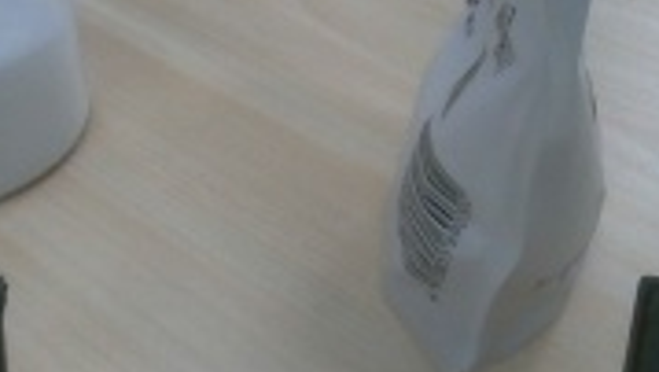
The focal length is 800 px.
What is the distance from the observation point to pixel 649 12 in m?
0.290

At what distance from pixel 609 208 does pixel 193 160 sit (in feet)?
0.369

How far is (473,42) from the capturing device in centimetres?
15.5

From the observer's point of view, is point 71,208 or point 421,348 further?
point 71,208

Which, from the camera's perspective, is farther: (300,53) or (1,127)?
(300,53)

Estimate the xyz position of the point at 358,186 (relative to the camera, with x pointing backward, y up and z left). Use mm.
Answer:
(-222, 0, -7)

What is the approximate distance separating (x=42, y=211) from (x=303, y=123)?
8.0 centimetres

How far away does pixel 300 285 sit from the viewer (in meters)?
0.195

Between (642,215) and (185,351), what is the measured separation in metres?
0.124

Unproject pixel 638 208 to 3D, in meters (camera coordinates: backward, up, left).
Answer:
(-0.221, -0.006, -0.080)

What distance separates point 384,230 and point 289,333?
3.4 centimetres

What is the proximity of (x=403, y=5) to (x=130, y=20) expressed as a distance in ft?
0.310

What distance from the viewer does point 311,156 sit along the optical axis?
0.230 m

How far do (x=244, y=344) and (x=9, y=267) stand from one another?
6.5 cm

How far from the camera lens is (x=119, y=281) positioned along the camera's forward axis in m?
0.193

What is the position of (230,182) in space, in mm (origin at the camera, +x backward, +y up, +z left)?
(-221, 1, 28)

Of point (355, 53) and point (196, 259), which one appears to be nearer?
point (196, 259)

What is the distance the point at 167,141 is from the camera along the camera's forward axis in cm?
23.2

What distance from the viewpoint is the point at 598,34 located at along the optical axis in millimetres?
280

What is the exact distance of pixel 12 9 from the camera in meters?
0.188

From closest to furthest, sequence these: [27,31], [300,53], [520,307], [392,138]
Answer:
[520,307] → [27,31] → [392,138] → [300,53]

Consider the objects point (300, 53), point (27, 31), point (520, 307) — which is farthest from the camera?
point (300, 53)

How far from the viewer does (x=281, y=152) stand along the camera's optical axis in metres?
0.230
